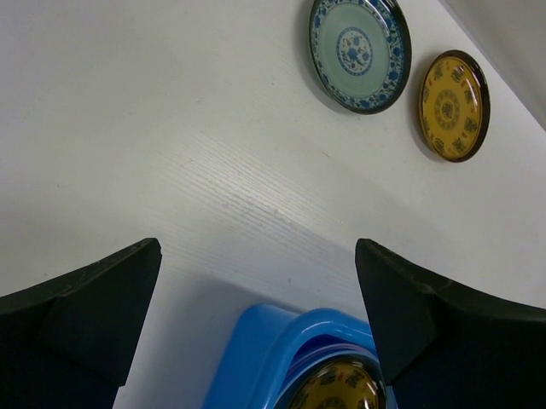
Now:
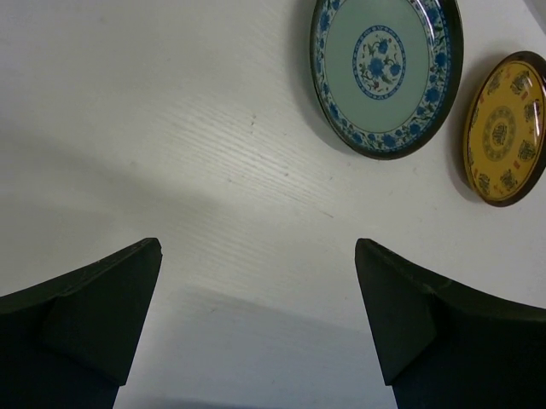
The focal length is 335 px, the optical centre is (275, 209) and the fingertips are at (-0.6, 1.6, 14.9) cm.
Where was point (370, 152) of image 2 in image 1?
[352, 108]
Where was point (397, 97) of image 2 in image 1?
[368, 75]
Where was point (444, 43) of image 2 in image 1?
[398, 40]
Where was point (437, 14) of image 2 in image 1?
[391, 22]
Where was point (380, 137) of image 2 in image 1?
[358, 101]
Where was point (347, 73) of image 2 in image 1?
[333, 56]
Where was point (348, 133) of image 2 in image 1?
[336, 94]
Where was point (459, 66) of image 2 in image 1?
[409, 56]
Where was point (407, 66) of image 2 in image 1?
[373, 54]
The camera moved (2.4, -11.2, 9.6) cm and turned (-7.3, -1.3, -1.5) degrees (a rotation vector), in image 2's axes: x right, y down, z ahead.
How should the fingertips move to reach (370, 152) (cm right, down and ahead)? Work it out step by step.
In image 1: (352, 108)
Lens distortion: small
Without the rotation = (352, 108) rotated by (7.3, 1.3, 1.5) degrees = (367, 61)
Disparity in y = 61 − 152 = -91 px
Pixels from centre = 61 − 209 = -148 px
Depth = (focal length × move down − pixels from centre × move ahead) / disparity = (335 × (-11.2) − (-148) × 9.6) / (-91) = (-3752 − (-1420.8)) / (-91) = -2331.2 / (-91) = 25.6 cm
Right of the camera = (x − centre x) × depth / focal length = (370 − 275) × 25.6 / 335 = 7.3 cm
Down from the camera = (y − centre y) × depth / focal length = (152 − 209) × 25.6 / 335 = -4.4 cm
Offset = (right, down, depth) − fingertips = (7.3, -4.4, 25.6) − (-0.6, 1.6, 14.9) = (7.9, -6.0, 10.7) cm
Between the fingers? no
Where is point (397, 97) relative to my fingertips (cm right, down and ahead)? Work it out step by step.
In image 1: (368, 75)
Lens distortion: small
Without the rotation = (368, 75) rotated by (7.3, 1.3, 1.5) degrees = (387, 24)
Disparity in y = 24 − 97 = -73 px
Pixels from centre = 24 − 209 = -185 px
Depth = (focal length × move down − pixels from centre × move ahead) / disparity = (335 × (-11.2) − (-185) × 9.6) / (-73) = (-3752 − (-1776)) / (-73) = -1976 / (-73) = 27.1 cm
Right of the camera = (x − centre x) × depth / focal length = (397 − 275) × 27.1 / 335 = 9.9 cm
Down from the camera = (y − centre y) × depth / focal length = (97 − 209) × 27.1 / 335 = -9.1 cm
Offset = (right, down, depth) − fingertips = (9.9, -9.1, 27.1) − (-0.6, 1.6, 14.9) = (10.5, -10.7, 12.2) cm
Between the fingers? no
